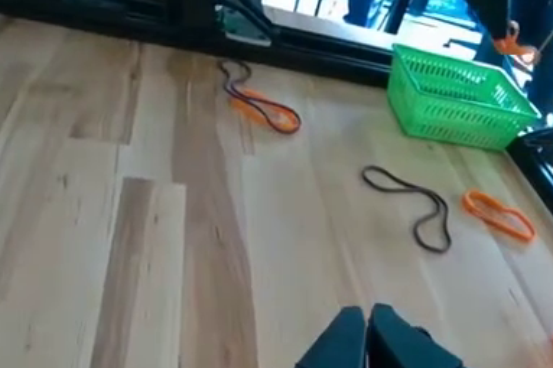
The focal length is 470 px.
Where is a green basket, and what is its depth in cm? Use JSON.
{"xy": [459, 106], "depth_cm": 47.7}
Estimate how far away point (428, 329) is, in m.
0.323
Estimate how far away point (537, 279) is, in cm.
39.7
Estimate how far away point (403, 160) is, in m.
0.468
